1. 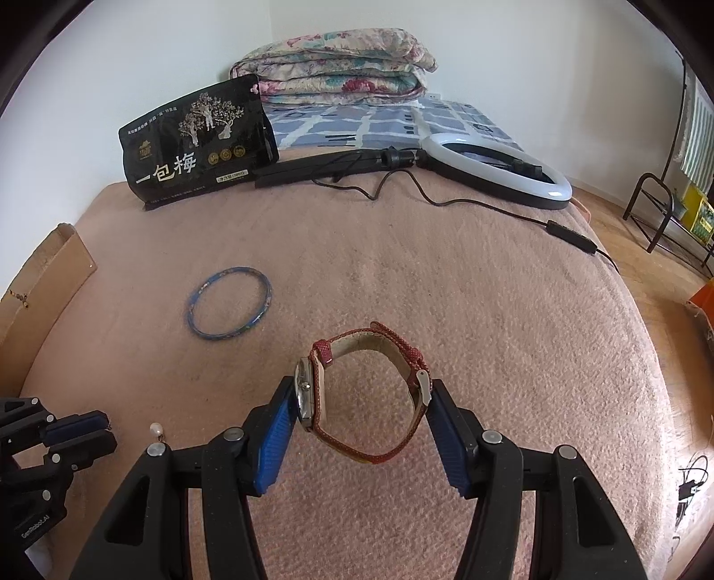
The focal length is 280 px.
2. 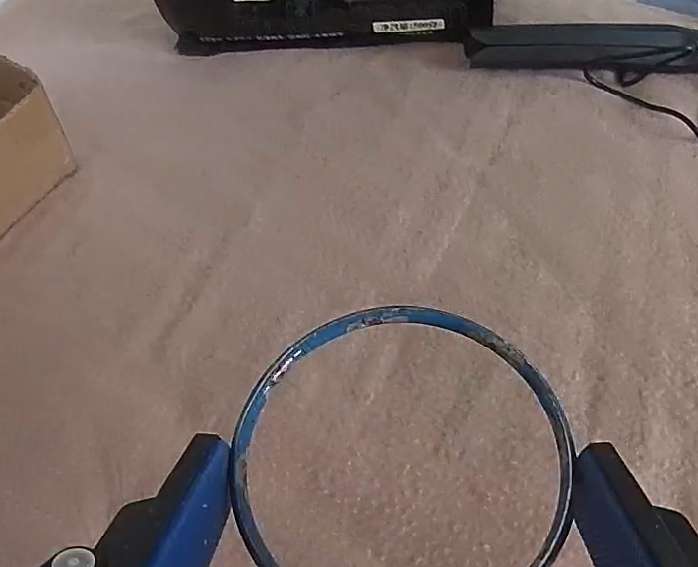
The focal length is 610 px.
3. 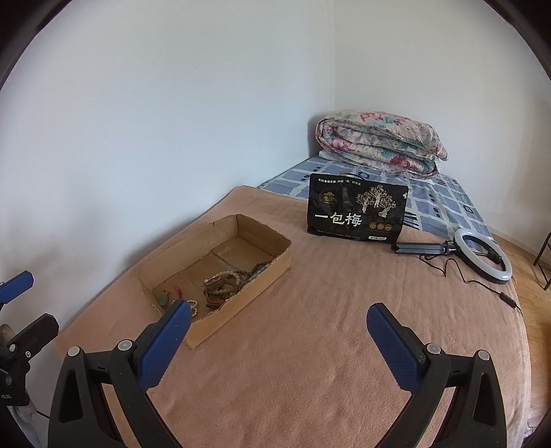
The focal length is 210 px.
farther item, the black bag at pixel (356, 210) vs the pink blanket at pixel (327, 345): The black bag
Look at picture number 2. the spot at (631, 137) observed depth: 12 inches
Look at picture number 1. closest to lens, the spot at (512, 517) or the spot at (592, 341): The spot at (512, 517)
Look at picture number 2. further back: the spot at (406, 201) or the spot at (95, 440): The spot at (406, 201)
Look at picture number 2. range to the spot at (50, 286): 11 inches
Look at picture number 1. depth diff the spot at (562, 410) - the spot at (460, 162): -6 inches
